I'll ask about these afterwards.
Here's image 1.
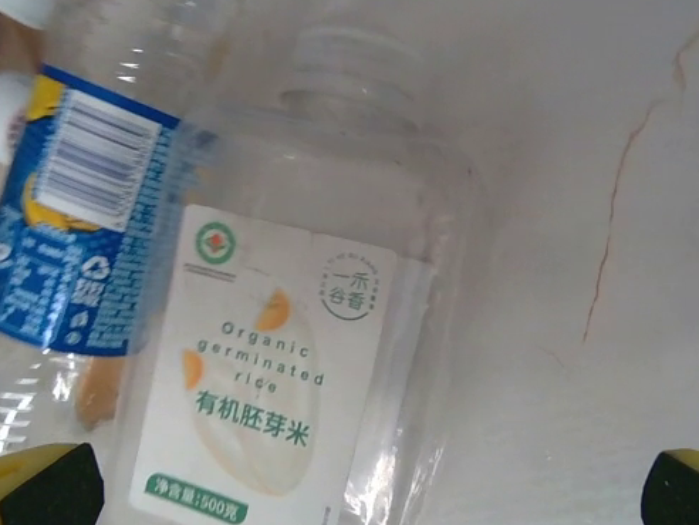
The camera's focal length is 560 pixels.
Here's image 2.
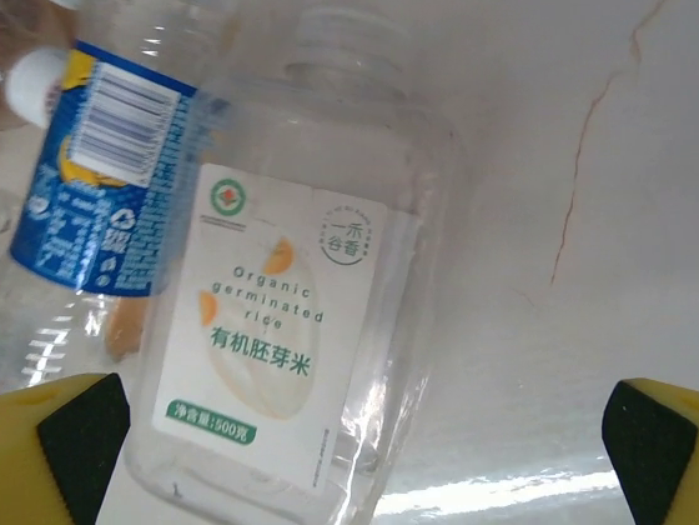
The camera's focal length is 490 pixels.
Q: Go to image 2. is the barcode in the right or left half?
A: left
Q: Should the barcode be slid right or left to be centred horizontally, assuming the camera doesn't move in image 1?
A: right
